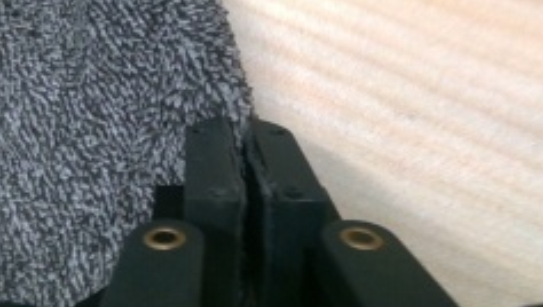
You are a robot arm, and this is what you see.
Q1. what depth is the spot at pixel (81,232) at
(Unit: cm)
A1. 9.3cm

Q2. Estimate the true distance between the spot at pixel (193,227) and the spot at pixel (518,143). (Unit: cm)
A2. 8.2cm

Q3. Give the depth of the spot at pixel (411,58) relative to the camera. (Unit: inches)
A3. 4.9in

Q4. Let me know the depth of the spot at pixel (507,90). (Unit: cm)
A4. 12.3cm

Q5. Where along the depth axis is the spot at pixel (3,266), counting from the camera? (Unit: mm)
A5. 92mm

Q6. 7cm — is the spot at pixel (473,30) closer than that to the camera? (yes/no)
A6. no

